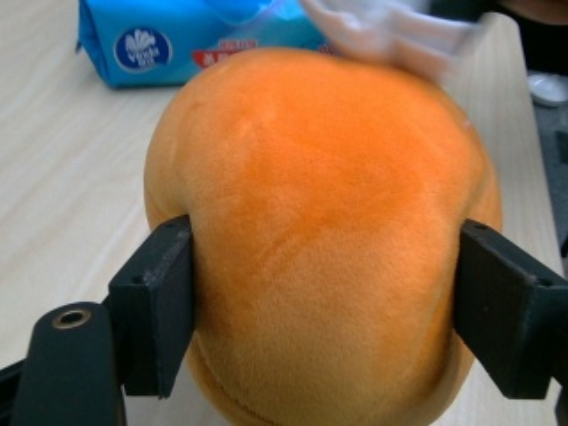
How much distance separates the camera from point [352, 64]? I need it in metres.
0.091m
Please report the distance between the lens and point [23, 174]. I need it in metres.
0.220m
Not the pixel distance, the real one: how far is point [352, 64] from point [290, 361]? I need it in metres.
0.067m
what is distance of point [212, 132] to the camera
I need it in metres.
0.082m
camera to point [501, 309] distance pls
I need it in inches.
2.7in
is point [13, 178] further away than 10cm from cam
yes
